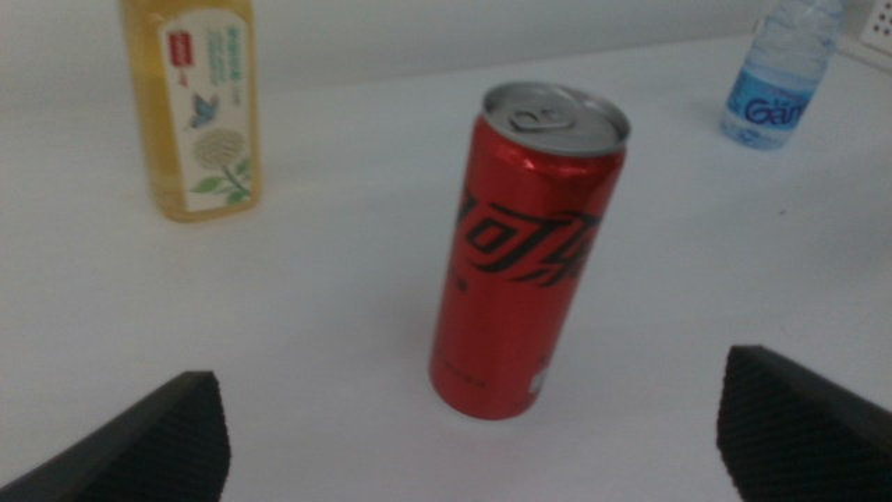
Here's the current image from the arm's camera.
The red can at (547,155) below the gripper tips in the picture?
no
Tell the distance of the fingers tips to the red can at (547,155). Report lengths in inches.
4.4 in
